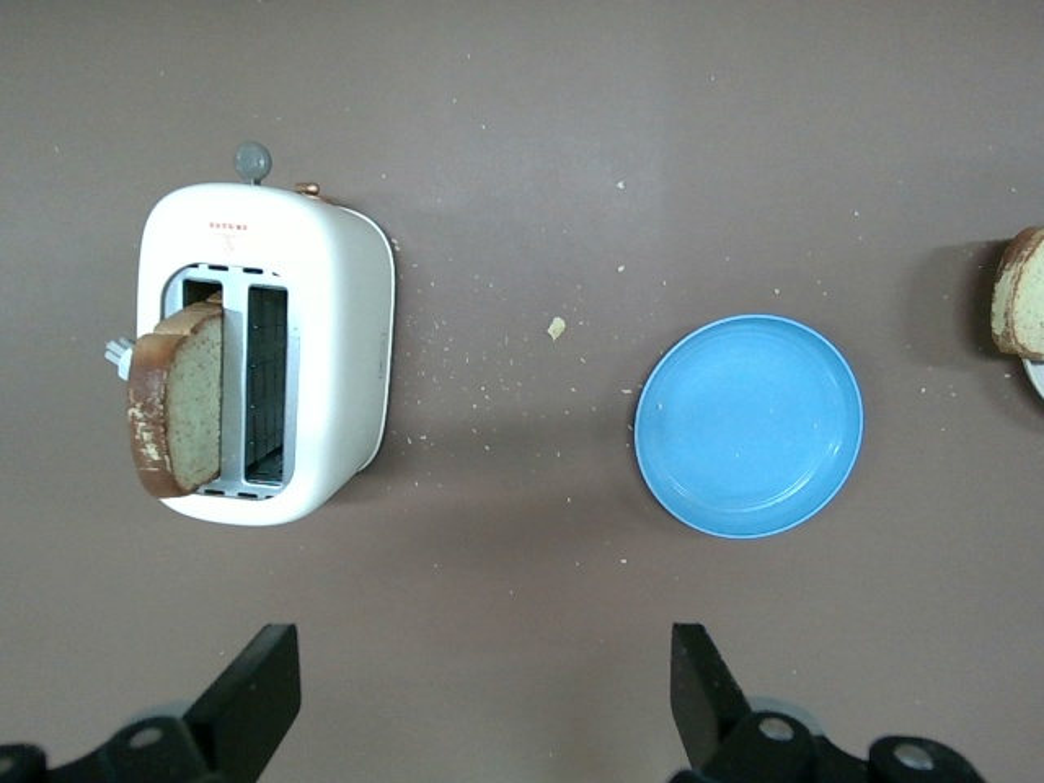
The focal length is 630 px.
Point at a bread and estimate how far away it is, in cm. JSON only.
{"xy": [175, 362], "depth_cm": 34.1}
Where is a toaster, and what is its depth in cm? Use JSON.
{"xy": [299, 268], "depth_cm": 38.7}
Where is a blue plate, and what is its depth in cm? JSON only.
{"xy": [747, 424], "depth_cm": 56.1}
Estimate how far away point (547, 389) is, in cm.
56.2
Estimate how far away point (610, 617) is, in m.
0.600
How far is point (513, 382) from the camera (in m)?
0.561
